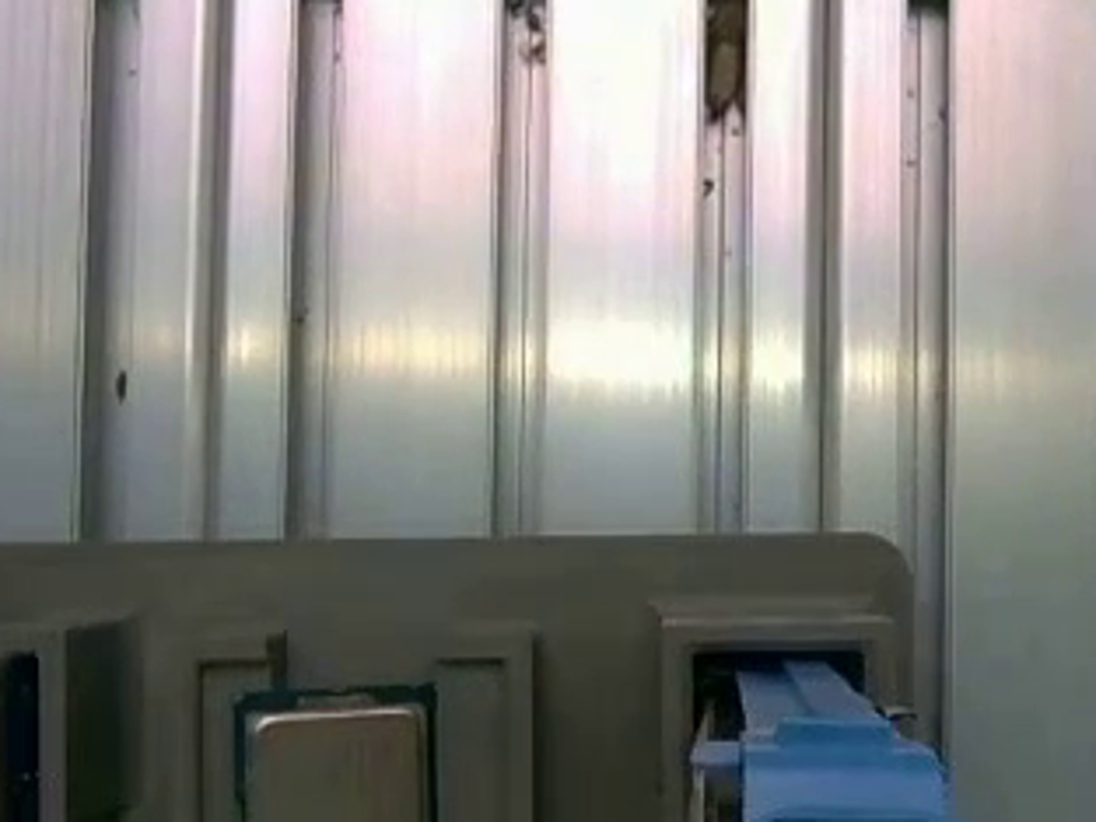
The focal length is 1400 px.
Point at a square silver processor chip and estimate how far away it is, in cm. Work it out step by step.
Position in the image: (337, 771)
Endpoints: (246, 792), (425, 792)
Size in pixels = 425 − 246 = 179 px
True size ≈ 3.1 cm
Distance from the camera = focal length × true size / size in pixels = 1400 × 3.1 / 179 = 24.2 cm
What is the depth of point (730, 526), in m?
0.273
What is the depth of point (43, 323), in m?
0.271
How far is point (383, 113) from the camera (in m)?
0.274
